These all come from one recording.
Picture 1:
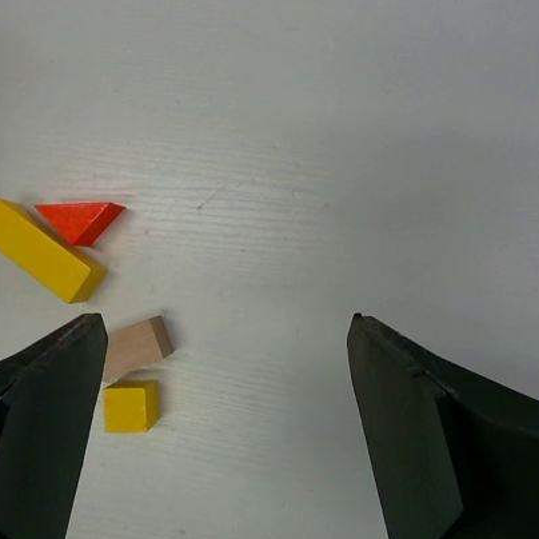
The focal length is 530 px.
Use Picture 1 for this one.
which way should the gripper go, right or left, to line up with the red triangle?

left

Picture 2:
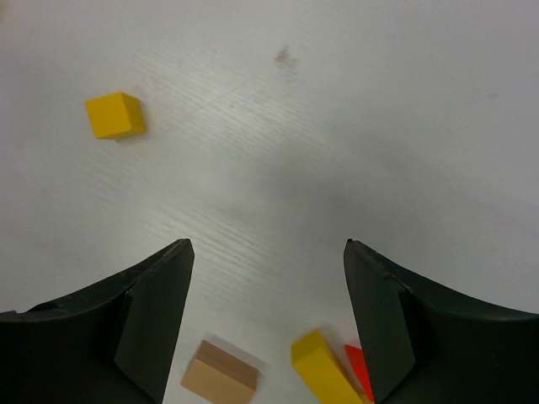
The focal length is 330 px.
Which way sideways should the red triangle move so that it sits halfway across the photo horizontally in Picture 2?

left

